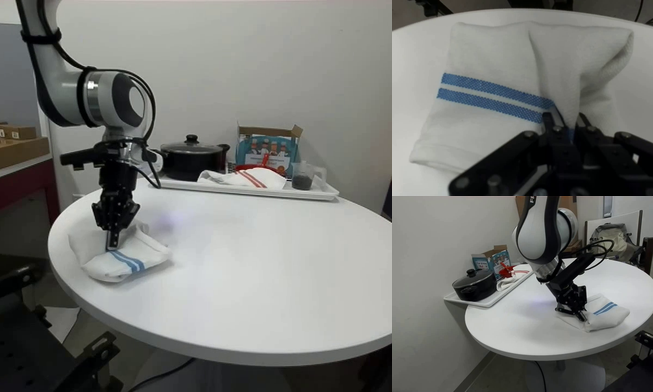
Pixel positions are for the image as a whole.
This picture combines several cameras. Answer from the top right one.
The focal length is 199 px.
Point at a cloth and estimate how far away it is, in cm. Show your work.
Position in the image: (497, 51)
Opposite edges: (437, 93), (611, 105)
Span in pixels = √((611 - 437)² + (105 - 93)²) = 174 px
True span ≈ 15.7 cm
Distance = focal length · true span / span in pixels = 199 · 15.7 / 174 = 18.0 cm
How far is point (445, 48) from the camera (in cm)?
22.5
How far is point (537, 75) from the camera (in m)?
0.17
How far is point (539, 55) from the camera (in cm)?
16.8
